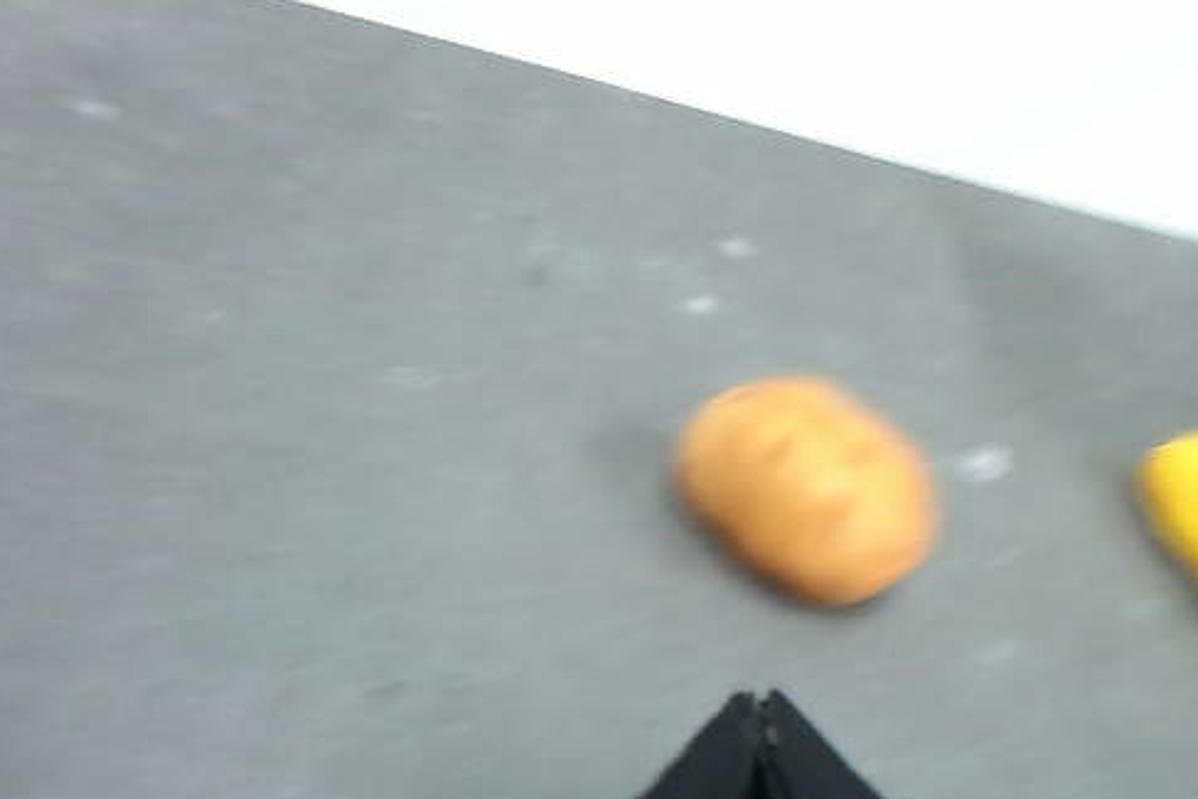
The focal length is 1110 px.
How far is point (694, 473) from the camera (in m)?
0.37
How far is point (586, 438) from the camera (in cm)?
41.0
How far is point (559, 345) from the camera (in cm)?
45.6
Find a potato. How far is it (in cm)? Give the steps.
Pixel: (810, 490)
Opposite edges: (702, 408), (917, 569)
Apparent span = sqrt((917 - 702)^2 + (569 - 408)^2) = 269 px
Real span ≈ 8.9 cm
Depth = focal length * real span / apparent span = 1110 * 8.9 / 269 = 36.7 cm
